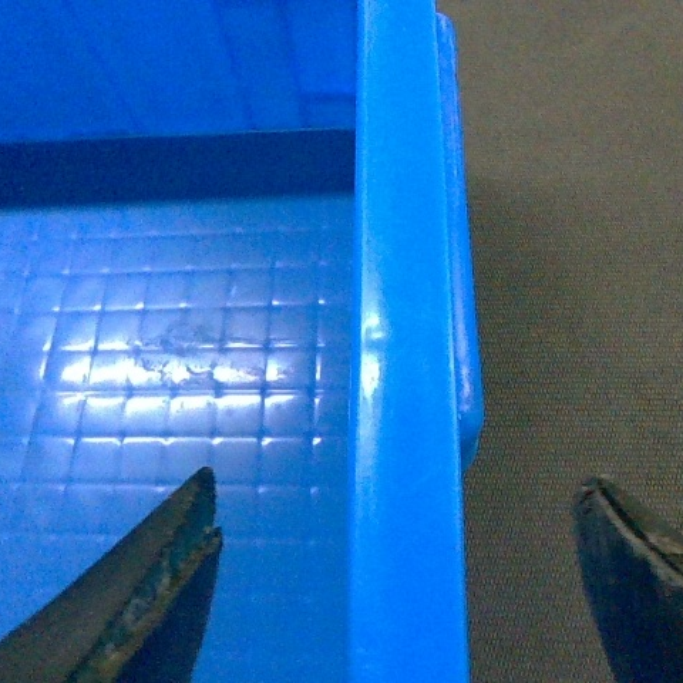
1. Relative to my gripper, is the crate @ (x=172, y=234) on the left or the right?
left
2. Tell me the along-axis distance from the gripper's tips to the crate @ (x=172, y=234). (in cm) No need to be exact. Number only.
21
